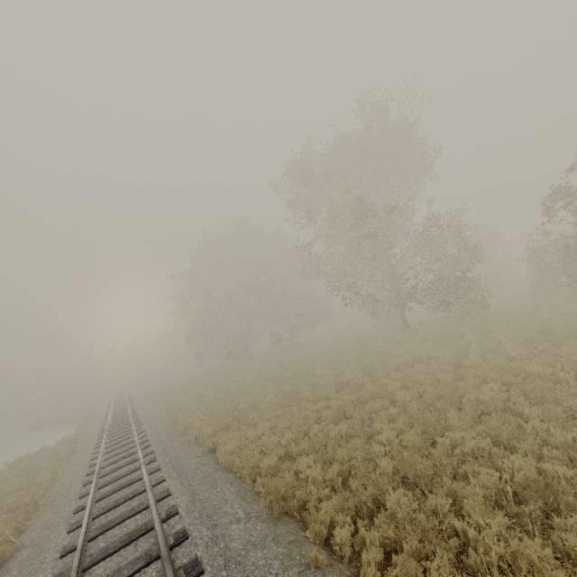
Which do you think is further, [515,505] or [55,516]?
[55,516]

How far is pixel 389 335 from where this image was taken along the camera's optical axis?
74.9 feet

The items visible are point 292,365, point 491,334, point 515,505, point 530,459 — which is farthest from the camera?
point 292,365

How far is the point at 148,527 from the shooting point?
668cm

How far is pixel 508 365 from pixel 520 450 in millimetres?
4363

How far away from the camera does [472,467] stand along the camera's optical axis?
5930 millimetres

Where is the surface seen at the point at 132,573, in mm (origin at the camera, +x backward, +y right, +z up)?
(-5383, -2902, -5324)

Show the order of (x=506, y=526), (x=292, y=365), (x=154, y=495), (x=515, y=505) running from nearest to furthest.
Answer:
(x=506, y=526) < (x=515, y=505) < (x=154, y=495) < (x=292, y=365)

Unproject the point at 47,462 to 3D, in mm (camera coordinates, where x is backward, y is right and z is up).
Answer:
(-16547, -13832, -10006)

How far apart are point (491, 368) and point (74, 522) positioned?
563 inches

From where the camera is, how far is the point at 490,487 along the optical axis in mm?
5281

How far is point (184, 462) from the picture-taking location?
10.4 metres

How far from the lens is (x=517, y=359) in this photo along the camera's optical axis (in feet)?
36.6

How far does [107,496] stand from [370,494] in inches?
332

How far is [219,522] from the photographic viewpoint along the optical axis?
6.39 meters

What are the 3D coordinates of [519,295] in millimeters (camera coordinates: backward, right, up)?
(-22156, 17760, -519)

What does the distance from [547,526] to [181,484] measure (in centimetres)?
851

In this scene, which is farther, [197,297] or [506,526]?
[197,297]

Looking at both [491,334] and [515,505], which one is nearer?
[515,505]

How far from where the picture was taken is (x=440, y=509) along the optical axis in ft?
16.9

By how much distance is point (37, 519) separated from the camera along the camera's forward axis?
31.7 feet
